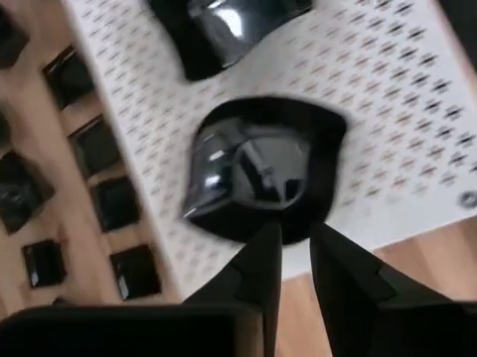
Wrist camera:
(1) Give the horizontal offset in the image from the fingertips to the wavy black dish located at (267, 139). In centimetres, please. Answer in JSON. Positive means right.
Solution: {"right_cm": -1.2}
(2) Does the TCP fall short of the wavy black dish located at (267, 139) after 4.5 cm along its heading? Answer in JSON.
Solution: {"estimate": true}
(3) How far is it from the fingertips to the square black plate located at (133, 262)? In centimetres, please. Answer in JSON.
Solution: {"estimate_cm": 34.9}
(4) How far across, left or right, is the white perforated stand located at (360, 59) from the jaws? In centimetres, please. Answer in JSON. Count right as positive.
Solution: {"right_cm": 4.1}
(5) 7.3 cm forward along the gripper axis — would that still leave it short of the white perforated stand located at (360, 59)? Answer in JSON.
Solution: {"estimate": true}
